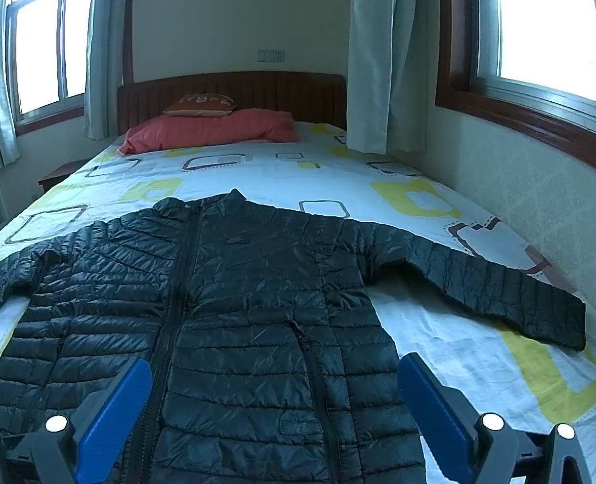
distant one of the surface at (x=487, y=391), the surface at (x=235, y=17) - The surface at (x=235, y=17)
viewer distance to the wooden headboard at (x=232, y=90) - 1675 mm
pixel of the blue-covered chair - Not visible
